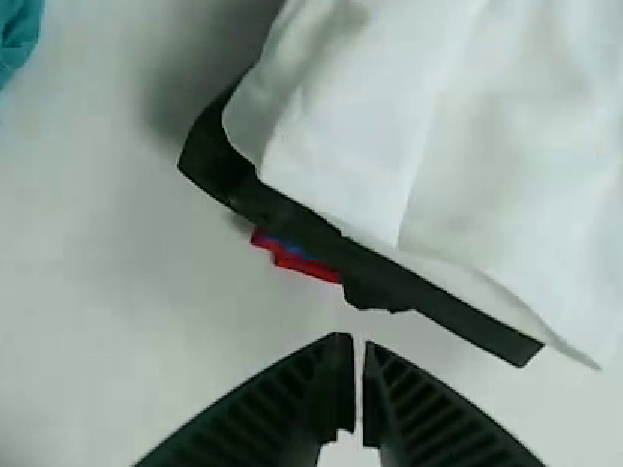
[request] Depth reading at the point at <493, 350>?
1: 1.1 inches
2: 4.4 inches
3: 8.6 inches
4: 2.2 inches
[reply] 3
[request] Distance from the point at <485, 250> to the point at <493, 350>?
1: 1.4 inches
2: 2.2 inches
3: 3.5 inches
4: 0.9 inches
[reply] 2
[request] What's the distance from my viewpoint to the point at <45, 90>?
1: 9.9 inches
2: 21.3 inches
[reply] 1
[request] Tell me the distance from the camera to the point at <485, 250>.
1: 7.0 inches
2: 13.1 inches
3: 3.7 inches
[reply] 1
